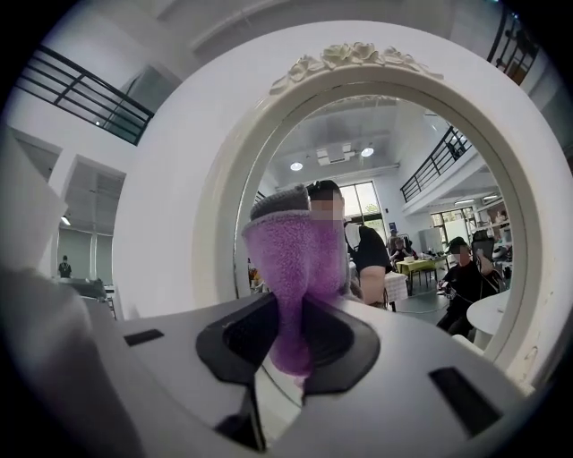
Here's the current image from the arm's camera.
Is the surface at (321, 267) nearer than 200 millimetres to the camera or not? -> yes
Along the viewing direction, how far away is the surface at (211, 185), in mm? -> roughly 156 millimetres
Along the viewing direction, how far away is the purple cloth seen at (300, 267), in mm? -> roughly 97 millimetres
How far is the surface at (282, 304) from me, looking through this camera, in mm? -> roughly 95 millimetres
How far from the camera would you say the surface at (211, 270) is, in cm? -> roughly 13.7 centimetres
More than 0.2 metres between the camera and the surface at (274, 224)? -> no
